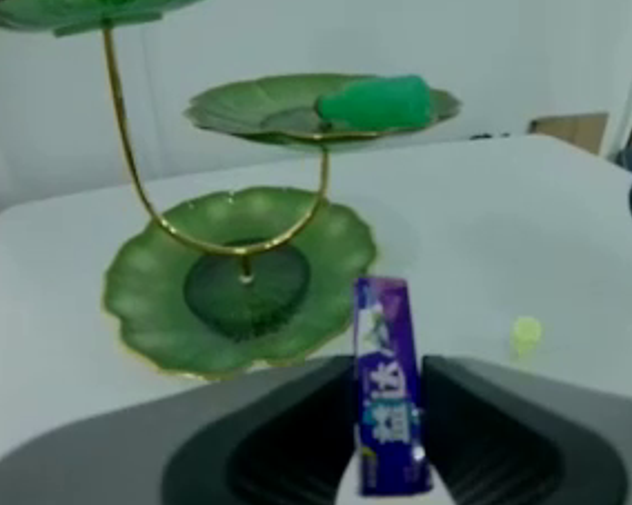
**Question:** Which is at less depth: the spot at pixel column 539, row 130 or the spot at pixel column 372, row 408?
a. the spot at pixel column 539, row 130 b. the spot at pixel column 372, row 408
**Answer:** b.

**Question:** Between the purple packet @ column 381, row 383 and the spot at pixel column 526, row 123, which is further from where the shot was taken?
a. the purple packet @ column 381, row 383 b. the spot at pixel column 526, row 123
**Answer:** b.

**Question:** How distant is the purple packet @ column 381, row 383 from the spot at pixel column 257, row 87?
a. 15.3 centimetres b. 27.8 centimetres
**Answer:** b.

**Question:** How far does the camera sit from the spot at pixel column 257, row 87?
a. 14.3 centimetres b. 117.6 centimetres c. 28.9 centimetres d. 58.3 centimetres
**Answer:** c.

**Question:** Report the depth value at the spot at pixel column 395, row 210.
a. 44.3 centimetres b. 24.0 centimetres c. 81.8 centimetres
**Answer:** a.

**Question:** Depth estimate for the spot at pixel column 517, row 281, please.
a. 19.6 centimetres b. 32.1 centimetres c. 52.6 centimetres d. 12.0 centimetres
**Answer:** b.

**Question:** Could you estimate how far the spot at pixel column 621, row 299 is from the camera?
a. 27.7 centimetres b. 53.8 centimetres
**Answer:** a.

